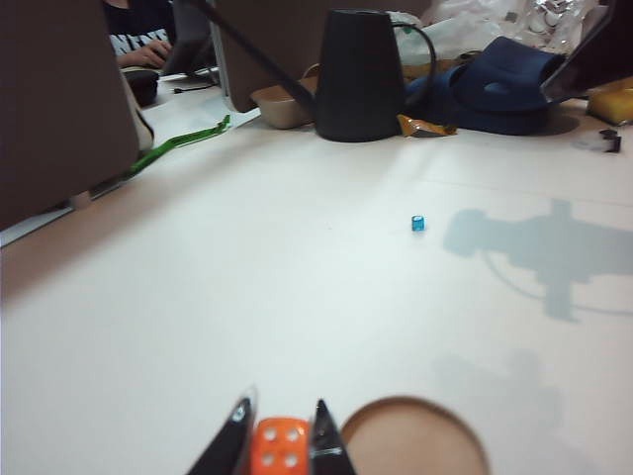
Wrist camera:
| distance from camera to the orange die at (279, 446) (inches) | 4 |
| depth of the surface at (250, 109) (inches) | 31 |
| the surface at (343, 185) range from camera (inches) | 22 |
